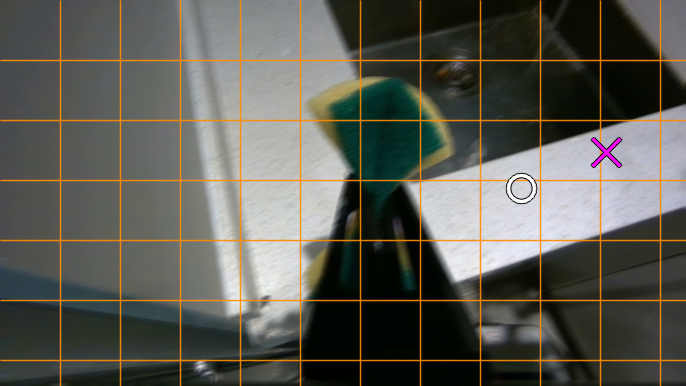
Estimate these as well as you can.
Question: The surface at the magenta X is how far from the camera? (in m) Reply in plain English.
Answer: Estimated at 0.317 m.

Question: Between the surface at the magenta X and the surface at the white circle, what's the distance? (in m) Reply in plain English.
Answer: About 0.096 m apart.

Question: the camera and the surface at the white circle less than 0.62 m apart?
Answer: yep

